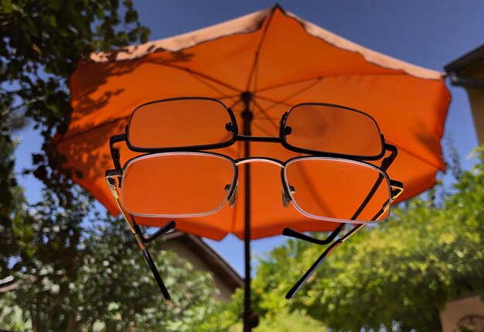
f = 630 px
Prompt: Need the orange umbrella located at [265, 89]'s length. Reply in plain English.
Response: I'd say 8.2 feet.

